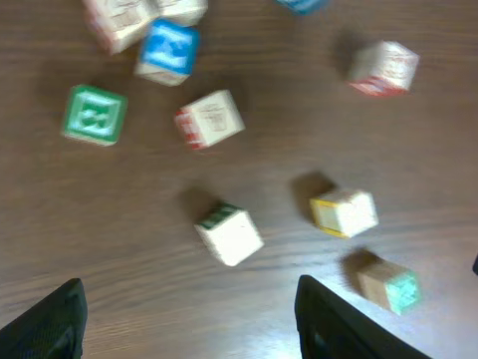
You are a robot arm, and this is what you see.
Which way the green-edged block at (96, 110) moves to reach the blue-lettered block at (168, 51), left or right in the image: right.
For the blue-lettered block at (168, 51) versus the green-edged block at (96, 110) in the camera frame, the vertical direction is up.
